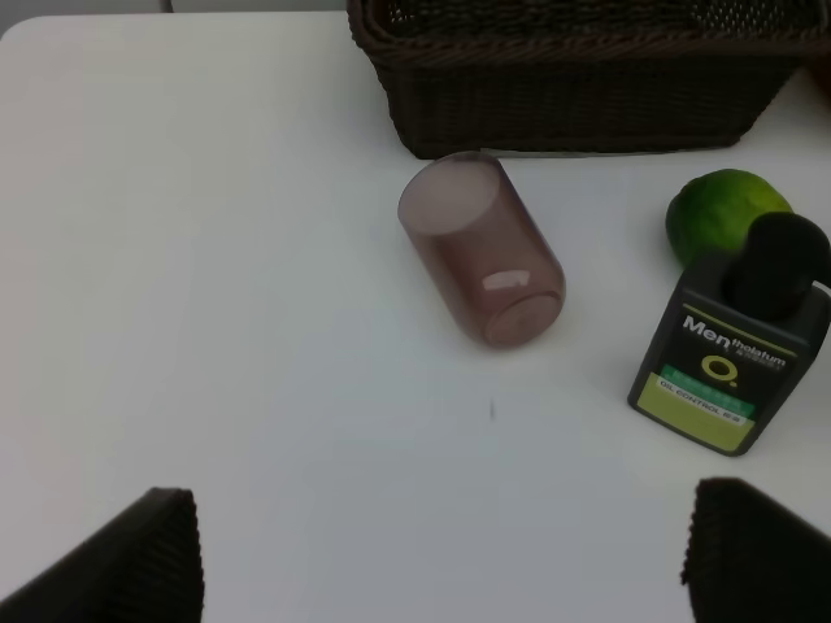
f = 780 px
width of the cup in scene: 55 millimeters
the cup max extent: 113 millimeters
camera-to-cup distance: 409 millimeters
d(the dark basket at column 573, row 97, the green fruit at column 721, row 214): 116 millimeters
